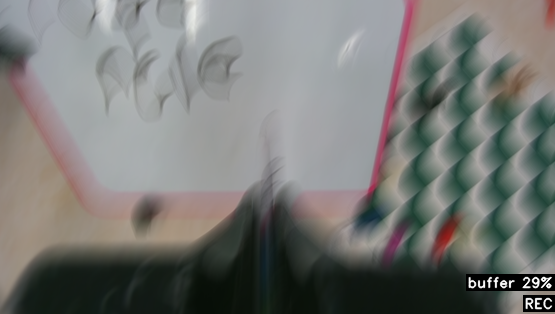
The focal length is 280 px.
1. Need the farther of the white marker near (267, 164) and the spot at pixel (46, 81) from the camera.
The spot at pixel (46, 81).
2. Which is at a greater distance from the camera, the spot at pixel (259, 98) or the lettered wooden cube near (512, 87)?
The lettered wooden cube near (512, 87).
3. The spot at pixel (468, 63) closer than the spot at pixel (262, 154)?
Nope.
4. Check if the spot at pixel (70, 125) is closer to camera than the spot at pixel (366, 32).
Nope.
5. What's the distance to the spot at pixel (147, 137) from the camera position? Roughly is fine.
29 centimeters.
